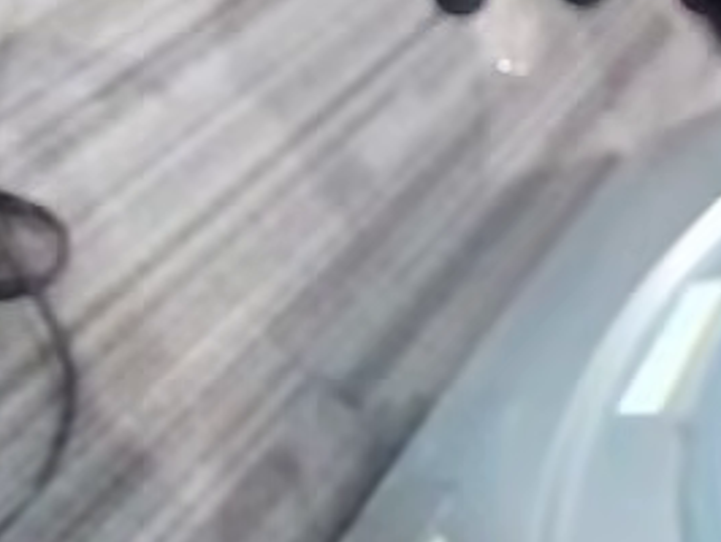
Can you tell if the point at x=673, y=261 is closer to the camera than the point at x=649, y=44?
yep
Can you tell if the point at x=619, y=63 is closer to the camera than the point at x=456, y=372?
nope
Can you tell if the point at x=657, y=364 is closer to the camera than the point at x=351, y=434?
yep
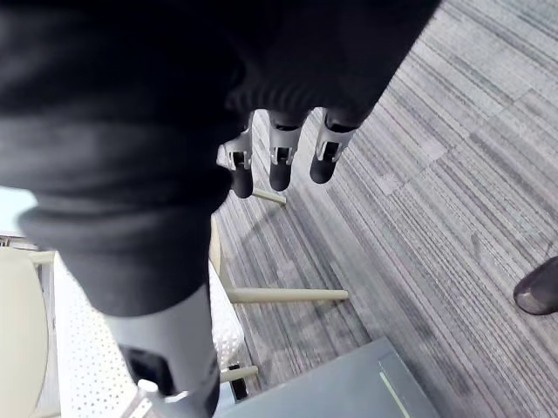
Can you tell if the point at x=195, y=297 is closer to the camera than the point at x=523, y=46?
yep
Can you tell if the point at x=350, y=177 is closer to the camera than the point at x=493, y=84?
nope
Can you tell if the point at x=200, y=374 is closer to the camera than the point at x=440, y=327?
yep
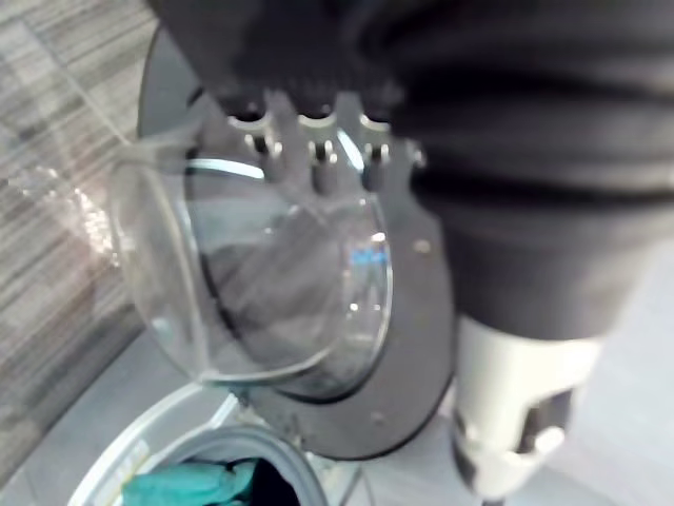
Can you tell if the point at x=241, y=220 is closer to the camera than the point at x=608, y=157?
nope
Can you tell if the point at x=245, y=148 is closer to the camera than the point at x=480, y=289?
nope
